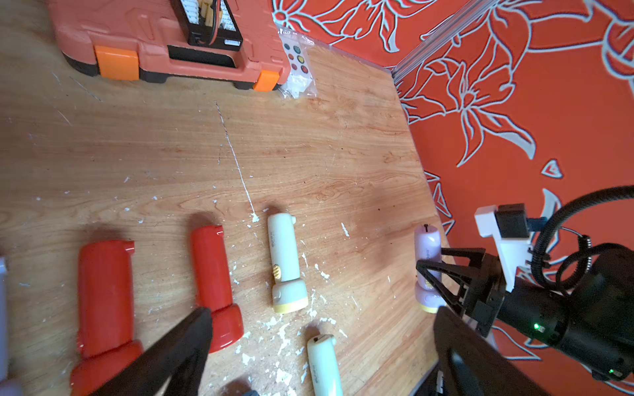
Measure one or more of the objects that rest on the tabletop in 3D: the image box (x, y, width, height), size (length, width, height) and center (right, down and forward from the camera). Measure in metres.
1. white flashlight: [267, 213, 41, 101], [0.118, 0.036, 0.045], [-0.049, 0.080, 0.309] m

